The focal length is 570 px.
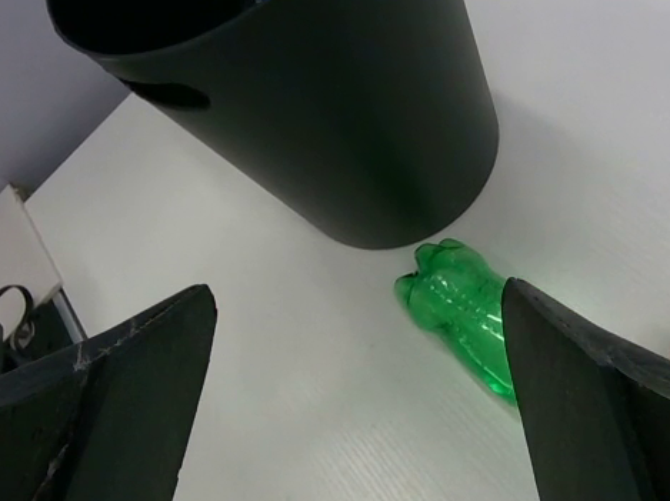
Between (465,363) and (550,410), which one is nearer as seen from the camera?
(550,410)

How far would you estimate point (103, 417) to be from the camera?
0.094m

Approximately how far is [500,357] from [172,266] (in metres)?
0.311

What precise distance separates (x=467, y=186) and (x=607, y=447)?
0.320m

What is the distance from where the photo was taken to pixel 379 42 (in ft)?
0.797

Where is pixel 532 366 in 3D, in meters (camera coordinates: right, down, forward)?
(0.042, 0.025, 0.120)

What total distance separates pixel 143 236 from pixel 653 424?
527mm

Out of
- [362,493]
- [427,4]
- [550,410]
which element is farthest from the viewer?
[362,493]

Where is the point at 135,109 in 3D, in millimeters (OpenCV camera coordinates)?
(-217, -155, 623)

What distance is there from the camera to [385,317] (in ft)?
1.339

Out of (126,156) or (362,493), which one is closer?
(362,493)

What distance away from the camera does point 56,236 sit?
60.0 centimetres

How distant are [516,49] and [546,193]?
0.134 metres

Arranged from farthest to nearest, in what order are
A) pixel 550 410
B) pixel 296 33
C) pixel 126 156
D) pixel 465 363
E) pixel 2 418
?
pixel 126 156 → pixel 465 363 → pixel 296 33 → pixel 550 410 → pixel 2 418

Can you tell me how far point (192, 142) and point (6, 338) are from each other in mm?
260

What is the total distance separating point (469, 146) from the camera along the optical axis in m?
0.359

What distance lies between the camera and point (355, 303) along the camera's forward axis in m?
0.423

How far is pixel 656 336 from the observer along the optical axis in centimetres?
32.7

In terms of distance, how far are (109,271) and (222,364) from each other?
6.68 inches

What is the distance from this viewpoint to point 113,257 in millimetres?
551

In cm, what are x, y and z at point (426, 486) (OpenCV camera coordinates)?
(5.7, 14.7, 35.6)

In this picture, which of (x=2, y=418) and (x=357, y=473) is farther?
(x=357, y=473)

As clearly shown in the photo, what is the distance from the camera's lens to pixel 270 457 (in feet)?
1.340
